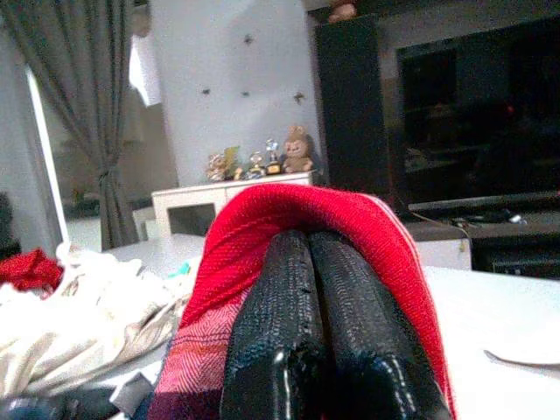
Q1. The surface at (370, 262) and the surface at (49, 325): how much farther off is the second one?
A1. By about 384 millimetres.

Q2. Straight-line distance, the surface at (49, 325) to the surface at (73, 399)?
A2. They're about 306 millimetres apart.

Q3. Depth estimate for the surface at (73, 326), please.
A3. About 465 millimetres from the camera.

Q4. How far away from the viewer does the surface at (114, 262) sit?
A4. Close to 1000 millimetres.

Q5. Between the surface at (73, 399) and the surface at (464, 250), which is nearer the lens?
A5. The surface at (73, 399) is nearer the lens.

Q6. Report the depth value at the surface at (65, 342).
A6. Somewhere near 444 millimetres.

